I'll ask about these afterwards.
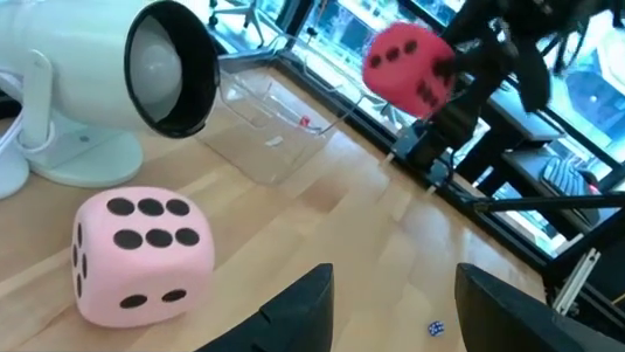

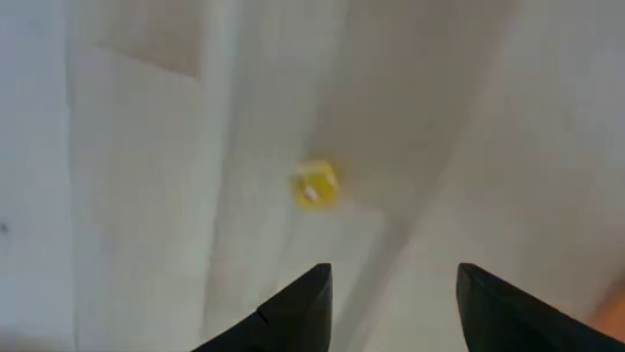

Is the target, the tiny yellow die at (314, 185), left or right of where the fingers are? My answer: left.
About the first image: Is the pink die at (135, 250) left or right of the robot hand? The answer is left.
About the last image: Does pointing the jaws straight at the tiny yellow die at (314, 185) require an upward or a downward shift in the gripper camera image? Up, in the image.
